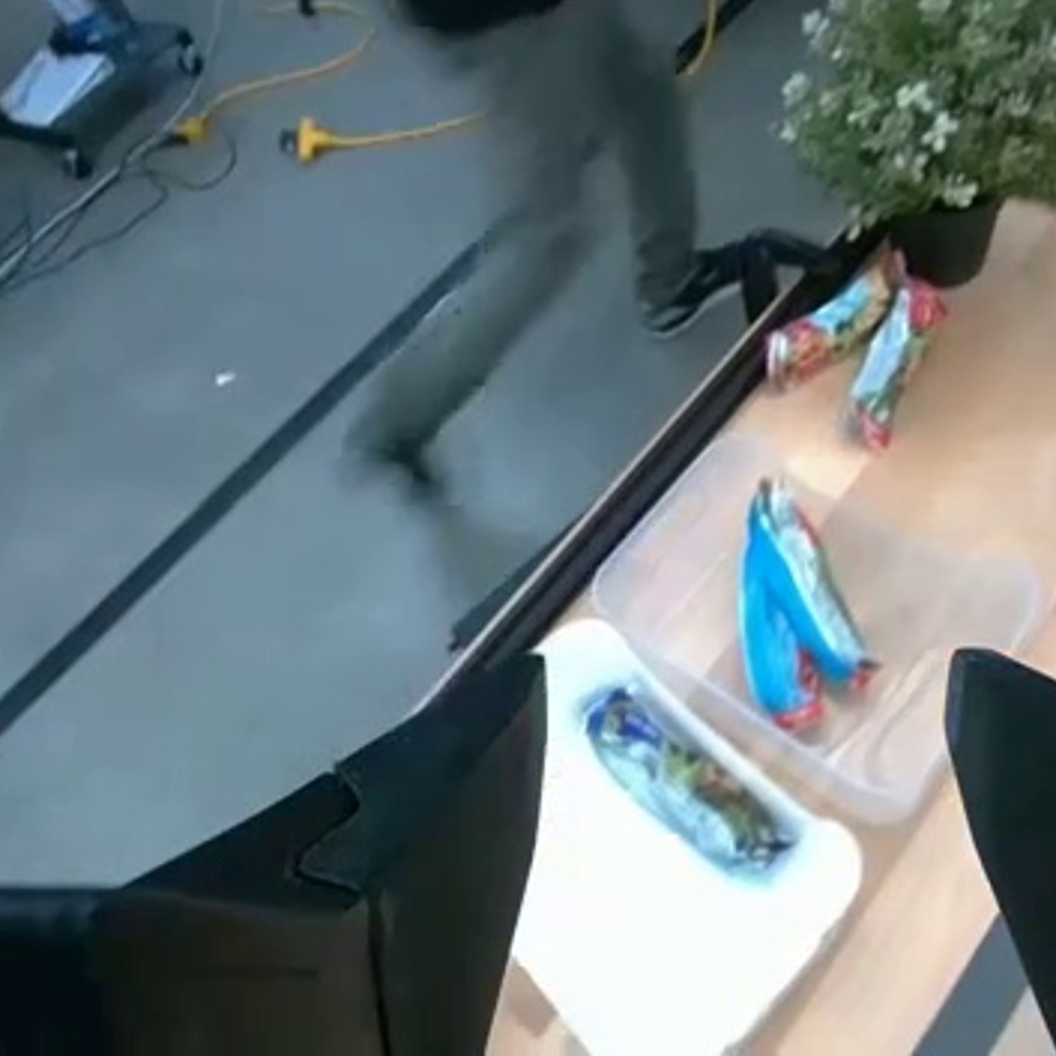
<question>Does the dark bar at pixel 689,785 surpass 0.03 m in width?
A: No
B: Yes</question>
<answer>B: Yes</answer>
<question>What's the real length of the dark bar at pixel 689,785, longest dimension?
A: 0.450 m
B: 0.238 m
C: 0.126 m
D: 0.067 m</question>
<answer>C: 0.126 m</answer>
